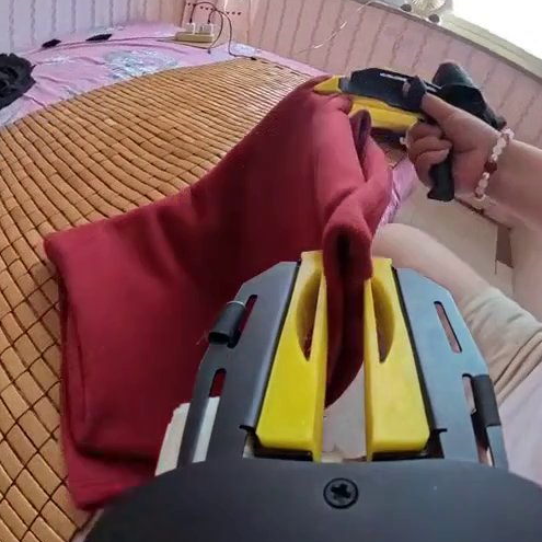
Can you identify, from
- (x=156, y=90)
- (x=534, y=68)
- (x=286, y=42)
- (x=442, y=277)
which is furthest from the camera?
(x=286, y=42)

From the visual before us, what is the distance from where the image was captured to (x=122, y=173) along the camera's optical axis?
510 millimetres

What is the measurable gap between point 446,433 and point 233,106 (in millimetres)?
840

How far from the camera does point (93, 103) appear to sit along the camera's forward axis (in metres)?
0.683

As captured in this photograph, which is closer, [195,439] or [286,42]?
[195,439]

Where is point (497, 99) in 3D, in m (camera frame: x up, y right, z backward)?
(0.888, 1.102, -1.114)

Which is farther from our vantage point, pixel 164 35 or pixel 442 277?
pixel 164 35

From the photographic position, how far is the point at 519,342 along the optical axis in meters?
0.212

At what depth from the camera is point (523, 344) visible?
0.208 meters

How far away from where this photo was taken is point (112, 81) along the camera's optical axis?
793 millimetres

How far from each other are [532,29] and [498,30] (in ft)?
0.642

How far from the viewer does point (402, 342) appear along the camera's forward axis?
0.256 ft

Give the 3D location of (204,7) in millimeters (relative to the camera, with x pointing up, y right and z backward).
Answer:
(1691, -564, -1597)

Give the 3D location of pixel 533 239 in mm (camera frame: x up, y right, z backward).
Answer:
(144, 1267, -1127)

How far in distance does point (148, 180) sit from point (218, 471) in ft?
1.729

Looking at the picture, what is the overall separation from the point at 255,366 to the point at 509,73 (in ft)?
5.818

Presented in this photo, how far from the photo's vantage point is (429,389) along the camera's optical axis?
0.214 ft

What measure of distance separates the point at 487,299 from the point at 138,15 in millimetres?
2309

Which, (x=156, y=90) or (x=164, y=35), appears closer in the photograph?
(x=156, y=90)

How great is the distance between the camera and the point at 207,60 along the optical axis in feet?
3.349

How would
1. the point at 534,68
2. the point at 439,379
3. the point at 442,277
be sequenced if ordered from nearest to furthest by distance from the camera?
the point at 439,379 → the point at 442,277 → the point at 534,68

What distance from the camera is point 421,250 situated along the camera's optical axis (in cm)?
36.3

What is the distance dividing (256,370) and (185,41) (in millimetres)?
1617
